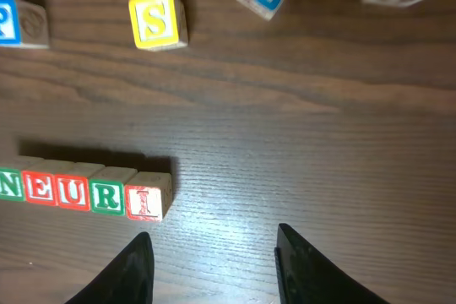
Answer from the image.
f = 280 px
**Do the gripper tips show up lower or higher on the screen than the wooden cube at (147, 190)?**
In the frame, the gripper tips appear lower than the wooden cube at (147, 190).

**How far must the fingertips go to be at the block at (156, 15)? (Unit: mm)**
It's 147 millimetres.

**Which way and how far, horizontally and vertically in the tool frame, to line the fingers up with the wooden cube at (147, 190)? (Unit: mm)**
Go 45 millimetres left and 44 millimetres down.

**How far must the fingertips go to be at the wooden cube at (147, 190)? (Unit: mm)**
It's 123 millimetres.

